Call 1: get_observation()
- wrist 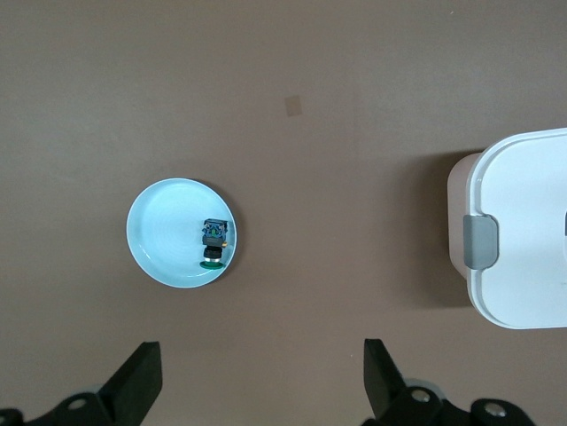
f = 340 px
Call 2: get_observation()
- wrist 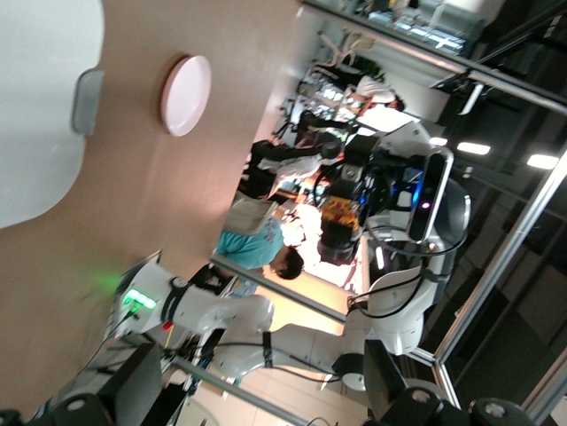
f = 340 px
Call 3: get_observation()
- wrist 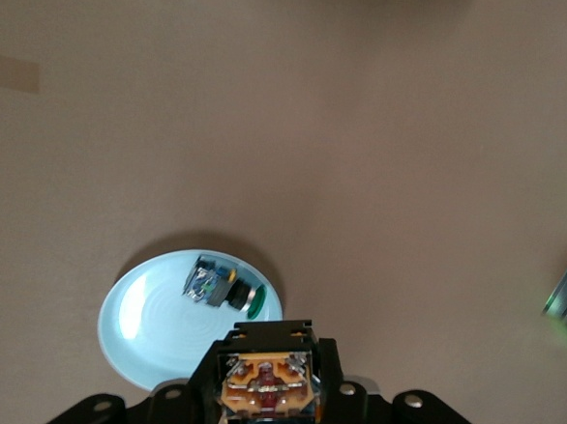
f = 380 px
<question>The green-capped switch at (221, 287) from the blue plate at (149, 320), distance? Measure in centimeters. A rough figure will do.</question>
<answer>Roughly 10 cm</answer>
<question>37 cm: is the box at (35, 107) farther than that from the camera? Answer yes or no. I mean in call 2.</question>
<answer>No</answer>
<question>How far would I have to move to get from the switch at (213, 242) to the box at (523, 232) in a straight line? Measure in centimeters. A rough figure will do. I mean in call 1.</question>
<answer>Roughly 42 cm</answer>
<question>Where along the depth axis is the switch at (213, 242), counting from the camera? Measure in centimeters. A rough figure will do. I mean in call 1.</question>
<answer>Roughly 55 cm</answer>
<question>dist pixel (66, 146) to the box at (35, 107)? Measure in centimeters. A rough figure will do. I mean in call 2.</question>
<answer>Roughly 5 cm</answer>
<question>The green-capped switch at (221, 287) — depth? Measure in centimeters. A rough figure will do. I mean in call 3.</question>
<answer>Roughly 37 cm</answer>
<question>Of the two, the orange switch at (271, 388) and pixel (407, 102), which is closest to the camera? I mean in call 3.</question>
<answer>The orange switch at (271, 388)</answer>
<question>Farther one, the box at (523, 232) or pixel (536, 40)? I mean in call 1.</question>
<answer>Pixel (536, 40)</answer>
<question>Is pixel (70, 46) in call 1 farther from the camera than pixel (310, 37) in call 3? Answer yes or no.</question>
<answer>Yes</answer>
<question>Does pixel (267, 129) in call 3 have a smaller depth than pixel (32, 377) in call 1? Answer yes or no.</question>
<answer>Yes</answer>
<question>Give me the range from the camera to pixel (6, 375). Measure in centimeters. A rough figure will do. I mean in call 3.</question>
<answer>Roughly 40 cm</answer>
